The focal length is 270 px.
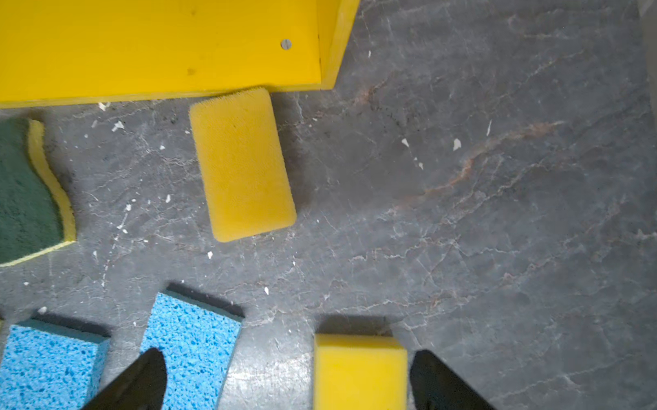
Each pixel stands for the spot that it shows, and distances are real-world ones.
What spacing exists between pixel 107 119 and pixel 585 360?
476 mm

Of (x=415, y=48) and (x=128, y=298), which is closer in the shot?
(x=128, y=298)

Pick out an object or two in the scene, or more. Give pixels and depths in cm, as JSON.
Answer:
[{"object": "yellow sponge", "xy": [360, 387], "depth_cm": 21.7}]

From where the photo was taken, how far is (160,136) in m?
0.236

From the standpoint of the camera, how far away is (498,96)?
28.1cm

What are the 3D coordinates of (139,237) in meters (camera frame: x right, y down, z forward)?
(-0.171, 0.028, 0.227)

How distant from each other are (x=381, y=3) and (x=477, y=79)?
0.114 meters

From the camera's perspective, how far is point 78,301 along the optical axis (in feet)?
0.709

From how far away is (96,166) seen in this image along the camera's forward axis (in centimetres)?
22.6

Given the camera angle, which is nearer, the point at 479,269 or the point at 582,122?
the point at 479,269

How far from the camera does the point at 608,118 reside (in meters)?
0.292

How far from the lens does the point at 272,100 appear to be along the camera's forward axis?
0.828 ft

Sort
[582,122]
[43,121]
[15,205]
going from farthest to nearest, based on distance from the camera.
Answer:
[582,122]
[43,121]
[15,205]

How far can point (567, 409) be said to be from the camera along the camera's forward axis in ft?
0.877

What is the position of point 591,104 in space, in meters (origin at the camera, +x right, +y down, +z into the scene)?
(0.242, -0.087, 0.291)

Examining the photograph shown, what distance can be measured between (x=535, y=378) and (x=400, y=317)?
0.127 metres

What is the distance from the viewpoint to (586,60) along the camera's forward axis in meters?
0.294

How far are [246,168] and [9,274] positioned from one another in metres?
0.234
